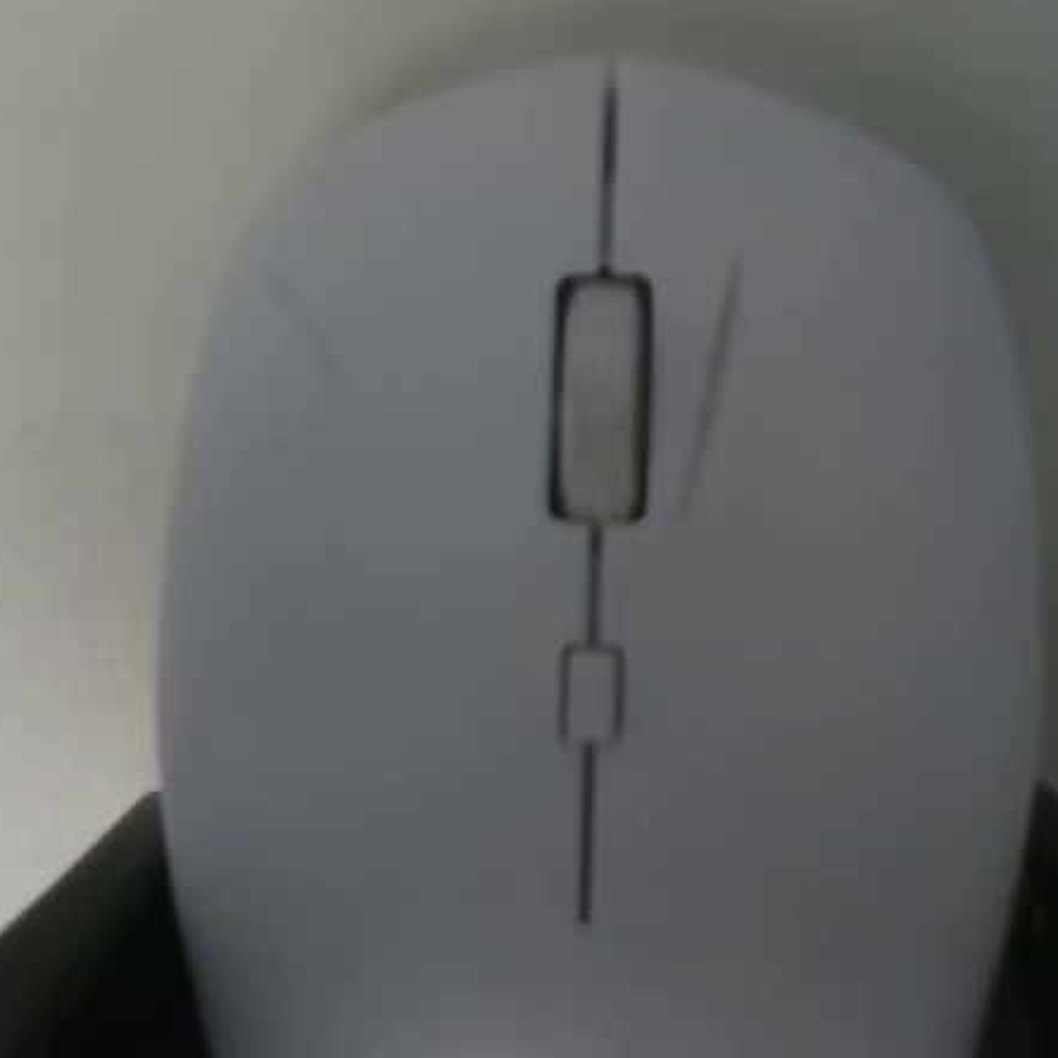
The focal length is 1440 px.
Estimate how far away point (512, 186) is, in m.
0.10
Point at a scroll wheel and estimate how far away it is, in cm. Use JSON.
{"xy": [602, 310], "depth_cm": 9.8}
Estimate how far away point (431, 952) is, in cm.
9.6
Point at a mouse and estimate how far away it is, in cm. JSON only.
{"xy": [597, 714], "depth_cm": 9.6}
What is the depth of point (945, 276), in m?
0.10
